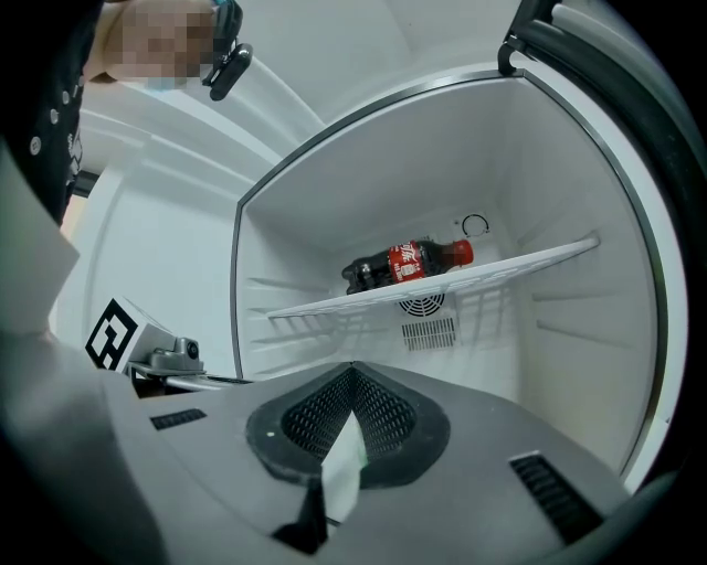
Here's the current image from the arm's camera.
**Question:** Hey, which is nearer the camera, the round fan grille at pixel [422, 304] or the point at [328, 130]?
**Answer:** The point at [328, 130].

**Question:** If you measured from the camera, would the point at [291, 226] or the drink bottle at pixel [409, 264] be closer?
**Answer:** The drink bottle at pixel [409, 264].

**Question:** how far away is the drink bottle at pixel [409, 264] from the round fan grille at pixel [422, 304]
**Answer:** 11.7cm.

